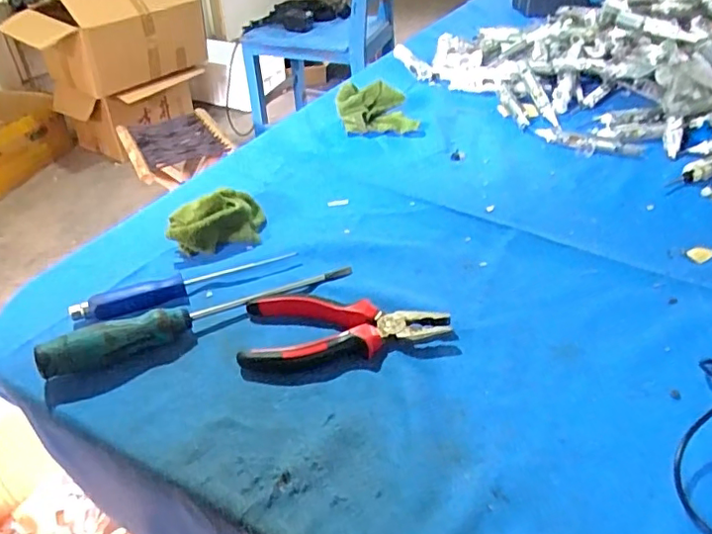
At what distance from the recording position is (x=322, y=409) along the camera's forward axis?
383 mm

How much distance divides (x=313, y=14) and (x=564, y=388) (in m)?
1.821

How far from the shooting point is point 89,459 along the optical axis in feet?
1.288

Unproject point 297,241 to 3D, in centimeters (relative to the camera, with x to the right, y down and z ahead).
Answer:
(-5.7, -2.4, 53.9)

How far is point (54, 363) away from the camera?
394mm

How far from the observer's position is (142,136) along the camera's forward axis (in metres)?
1.561

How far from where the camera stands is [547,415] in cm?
37.5

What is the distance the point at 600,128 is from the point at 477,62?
0.816 feet

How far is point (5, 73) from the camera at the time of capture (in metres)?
2.214

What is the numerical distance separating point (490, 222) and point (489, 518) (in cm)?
30.5

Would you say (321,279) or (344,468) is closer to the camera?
(344,468)

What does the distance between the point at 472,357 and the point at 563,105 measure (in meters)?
0.489

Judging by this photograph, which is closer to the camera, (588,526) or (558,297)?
(588,526)

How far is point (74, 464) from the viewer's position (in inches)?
15.84

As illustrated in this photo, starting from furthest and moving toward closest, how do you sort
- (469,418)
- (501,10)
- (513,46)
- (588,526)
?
1. (501,10)
2. (513,46)
3. (469,418)
4. (588,526)

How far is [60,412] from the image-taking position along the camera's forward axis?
38.9cm

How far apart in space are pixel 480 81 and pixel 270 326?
575mm

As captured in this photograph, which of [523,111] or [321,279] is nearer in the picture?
[321,279]

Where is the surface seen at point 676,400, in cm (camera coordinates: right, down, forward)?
(22.2, 9.2, 38.7)

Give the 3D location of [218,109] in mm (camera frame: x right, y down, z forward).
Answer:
(-597, -682, 2417)

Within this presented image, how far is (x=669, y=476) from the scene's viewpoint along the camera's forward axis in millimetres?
341

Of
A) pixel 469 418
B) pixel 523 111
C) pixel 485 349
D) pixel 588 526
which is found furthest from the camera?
pixel 523 111

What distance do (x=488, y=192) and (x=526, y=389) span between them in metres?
0.271
